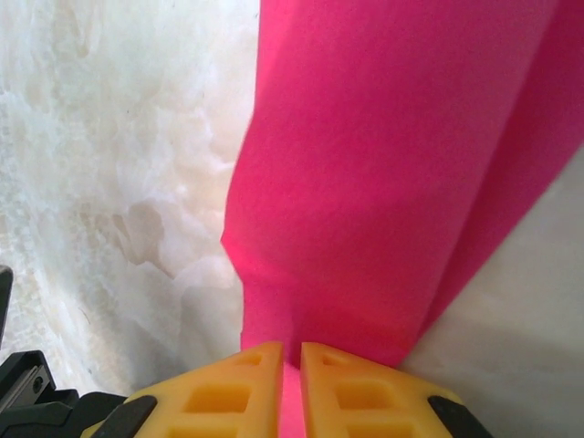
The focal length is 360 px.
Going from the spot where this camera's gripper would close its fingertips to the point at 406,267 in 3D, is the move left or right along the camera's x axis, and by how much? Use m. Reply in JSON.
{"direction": "right", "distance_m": 0.022}

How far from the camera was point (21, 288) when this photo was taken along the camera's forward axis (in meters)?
0.281

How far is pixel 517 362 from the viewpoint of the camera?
63mm

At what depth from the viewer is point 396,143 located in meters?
0.067

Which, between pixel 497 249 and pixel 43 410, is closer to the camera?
pixel 497 249

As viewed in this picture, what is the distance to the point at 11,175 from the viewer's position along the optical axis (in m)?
0.238

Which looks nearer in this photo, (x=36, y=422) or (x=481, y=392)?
(x=481, y=392)

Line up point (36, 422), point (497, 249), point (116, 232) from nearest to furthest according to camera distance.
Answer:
1. point (497, 249)
2. point (36, 422)
3. point (116, 232)

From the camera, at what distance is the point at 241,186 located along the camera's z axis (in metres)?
0.096

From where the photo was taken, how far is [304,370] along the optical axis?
80 millimetres

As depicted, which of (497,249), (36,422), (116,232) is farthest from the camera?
(116,232)

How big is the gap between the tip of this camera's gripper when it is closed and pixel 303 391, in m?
0.010

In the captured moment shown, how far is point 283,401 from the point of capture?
0.101m

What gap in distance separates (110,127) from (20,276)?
0.693ft

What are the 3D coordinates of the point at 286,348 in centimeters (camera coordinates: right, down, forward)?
(-0.2, 3.4, 9.9)

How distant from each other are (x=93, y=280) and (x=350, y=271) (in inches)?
6.04

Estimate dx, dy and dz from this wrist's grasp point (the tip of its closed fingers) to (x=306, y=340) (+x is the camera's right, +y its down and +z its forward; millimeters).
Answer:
(3, -5, 0)

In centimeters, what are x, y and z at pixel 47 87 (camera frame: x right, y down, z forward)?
(-11.7, -6.5, 17.0)

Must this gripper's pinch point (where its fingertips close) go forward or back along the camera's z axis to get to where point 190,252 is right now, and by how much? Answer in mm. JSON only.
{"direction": "forward", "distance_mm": 27}

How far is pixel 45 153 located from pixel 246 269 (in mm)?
157

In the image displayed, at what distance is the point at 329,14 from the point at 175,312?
11.1 centimetres

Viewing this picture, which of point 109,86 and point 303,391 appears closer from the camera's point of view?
point 303,391

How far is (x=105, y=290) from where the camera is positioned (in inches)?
6.80

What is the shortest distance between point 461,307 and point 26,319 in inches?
13.36

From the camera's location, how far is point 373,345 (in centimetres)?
8.0

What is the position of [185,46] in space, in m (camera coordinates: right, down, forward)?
(-0.031, -0.051, 0.102)

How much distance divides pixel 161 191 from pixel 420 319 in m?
0.093
